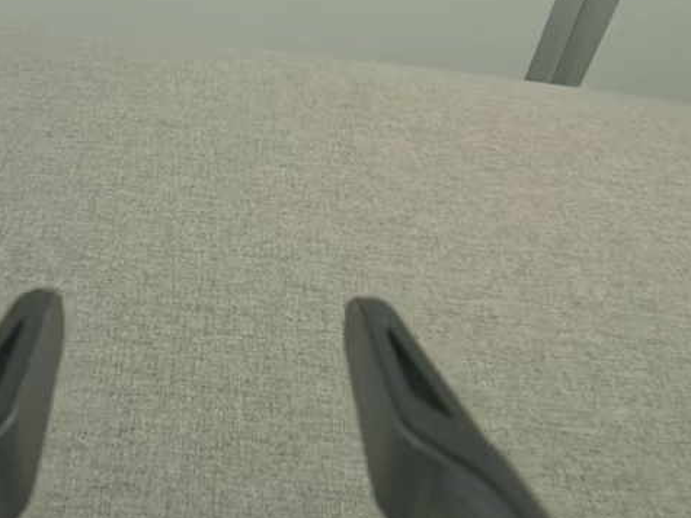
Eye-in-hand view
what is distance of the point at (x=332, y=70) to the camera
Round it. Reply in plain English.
It's about 18 inches away.
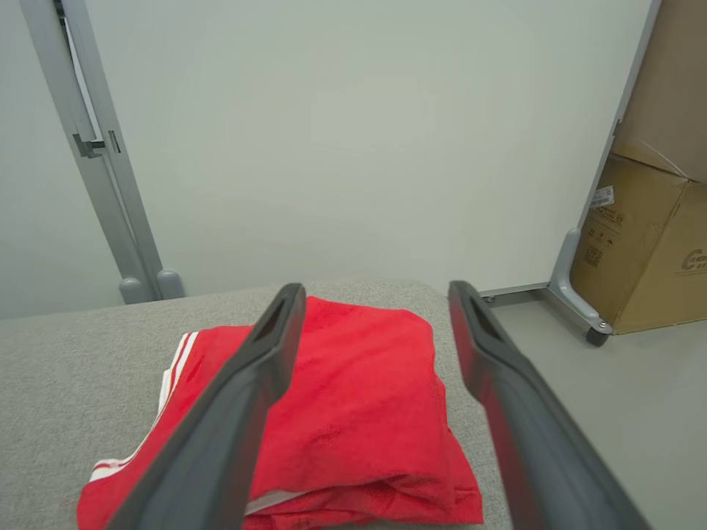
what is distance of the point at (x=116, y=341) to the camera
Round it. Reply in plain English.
It's about 14 inches away.
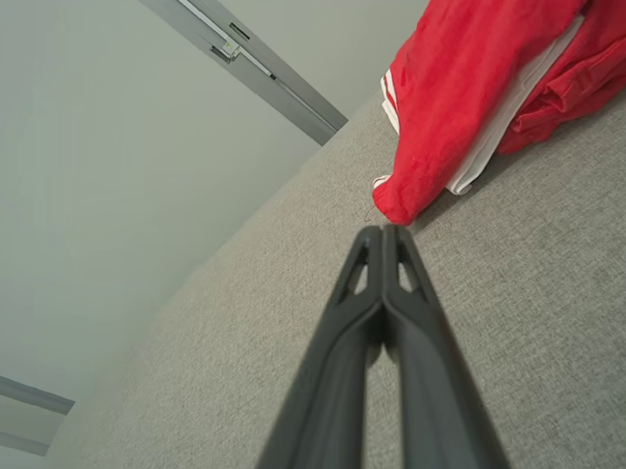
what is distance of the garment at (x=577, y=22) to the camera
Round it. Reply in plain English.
It's about 7 inches away.
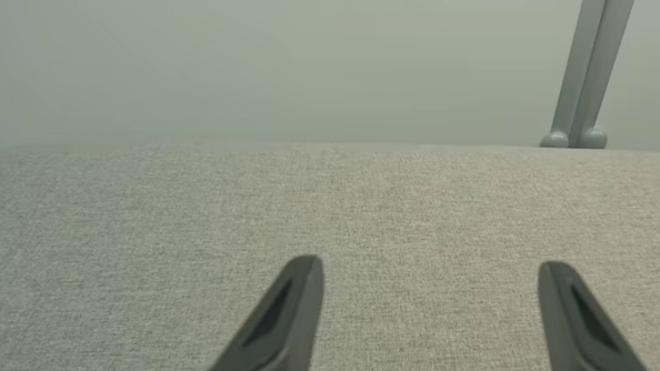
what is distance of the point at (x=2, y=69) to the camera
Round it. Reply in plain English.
It's about 25 inches away.
